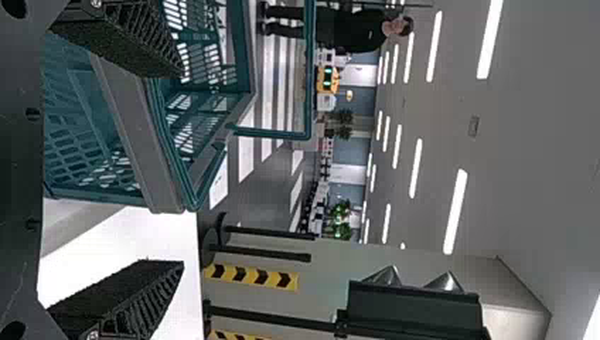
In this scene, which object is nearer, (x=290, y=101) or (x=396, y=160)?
(x=290, y=101)

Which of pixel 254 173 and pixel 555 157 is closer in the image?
pixel 555 157

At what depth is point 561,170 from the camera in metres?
2.27

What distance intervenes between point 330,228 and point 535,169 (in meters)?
8.28

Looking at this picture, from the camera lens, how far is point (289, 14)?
3685 millimetres

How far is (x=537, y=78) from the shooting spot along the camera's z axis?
2653 mm

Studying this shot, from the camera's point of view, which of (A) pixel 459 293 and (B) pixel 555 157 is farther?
(B) pixel 555 157

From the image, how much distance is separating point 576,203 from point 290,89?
4.58 metres

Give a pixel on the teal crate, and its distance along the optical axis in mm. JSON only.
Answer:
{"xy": [137, 133], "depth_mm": 253}

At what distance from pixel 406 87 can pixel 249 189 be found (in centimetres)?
585.7

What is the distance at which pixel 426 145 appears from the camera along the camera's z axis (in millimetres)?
5802

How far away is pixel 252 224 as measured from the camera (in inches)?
156.77

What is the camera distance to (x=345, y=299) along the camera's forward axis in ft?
8.18

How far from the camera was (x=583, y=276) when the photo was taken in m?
1.99

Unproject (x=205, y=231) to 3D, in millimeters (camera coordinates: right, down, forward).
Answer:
(-789, 528, 2567)

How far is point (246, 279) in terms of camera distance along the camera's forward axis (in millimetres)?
2530

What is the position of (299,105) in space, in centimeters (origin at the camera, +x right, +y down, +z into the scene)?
(-2.0, -144.9, 705.7)

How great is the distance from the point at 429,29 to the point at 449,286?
6.03 meters
